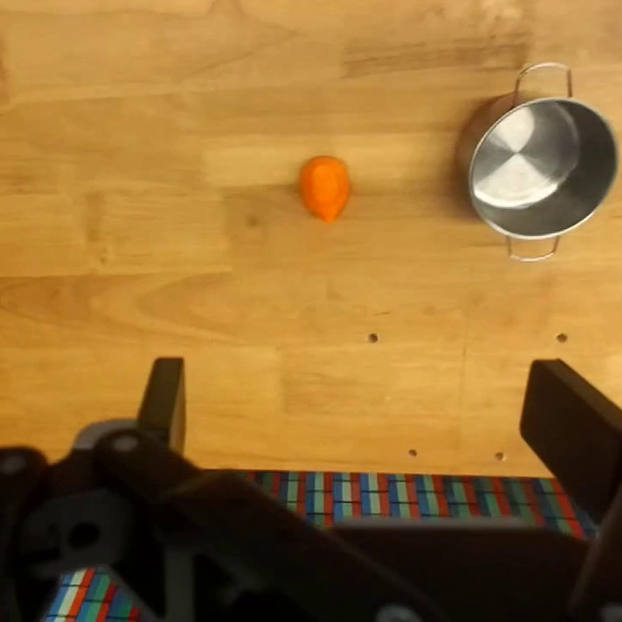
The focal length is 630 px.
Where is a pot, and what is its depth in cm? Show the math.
Location: (538, 141)
Opposite edges: (493, 101), (584, 221)
Size in the image = sqrt((584 - 493)^2 + (221 - 101)^2) = 151 px
True size: about 10.7 cm
Depth = focal length * true size / size in the image = 630 * 10.7 / 151 = 44.6 cm
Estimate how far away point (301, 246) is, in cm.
54.5
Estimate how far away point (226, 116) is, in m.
0.505
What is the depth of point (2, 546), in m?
0.088
